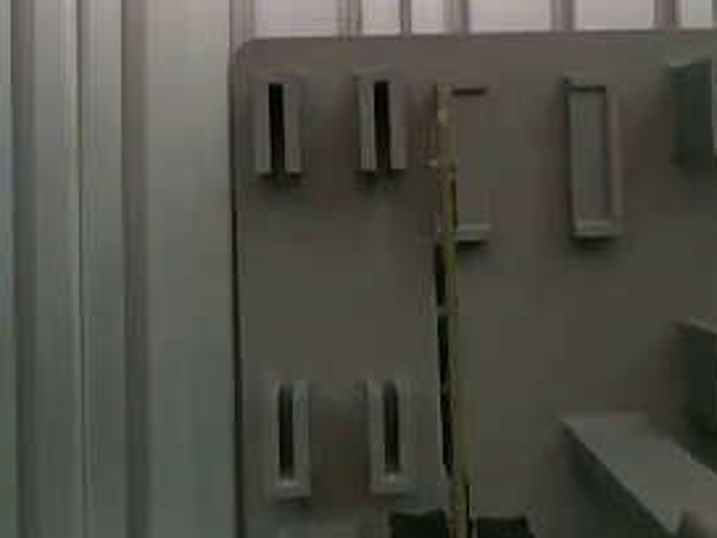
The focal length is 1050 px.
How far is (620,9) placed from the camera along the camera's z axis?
1.249 feet

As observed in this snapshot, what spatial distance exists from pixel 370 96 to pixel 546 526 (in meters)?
0.170

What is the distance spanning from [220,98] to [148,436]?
0.412 feet

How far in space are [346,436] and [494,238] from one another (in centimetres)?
8.9

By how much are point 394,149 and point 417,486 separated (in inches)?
4.74

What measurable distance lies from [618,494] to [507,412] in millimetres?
69

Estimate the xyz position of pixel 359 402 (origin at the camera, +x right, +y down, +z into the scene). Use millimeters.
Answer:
(1, 47, 385)

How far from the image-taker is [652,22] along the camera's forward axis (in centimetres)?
38.1

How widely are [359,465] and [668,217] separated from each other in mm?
144

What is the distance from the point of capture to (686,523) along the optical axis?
0.257m

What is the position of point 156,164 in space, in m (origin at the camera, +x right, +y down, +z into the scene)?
(-0.073, -0.038, 0.382)

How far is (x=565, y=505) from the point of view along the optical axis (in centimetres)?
39.0

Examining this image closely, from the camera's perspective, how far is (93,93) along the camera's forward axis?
37.9 centimetres

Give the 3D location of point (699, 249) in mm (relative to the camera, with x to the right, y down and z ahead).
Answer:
(126, -7, 383)

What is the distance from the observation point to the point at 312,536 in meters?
0.380

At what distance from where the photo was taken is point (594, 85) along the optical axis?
1.199 ft

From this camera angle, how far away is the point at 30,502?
1.284 feet

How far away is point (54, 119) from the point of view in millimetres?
380
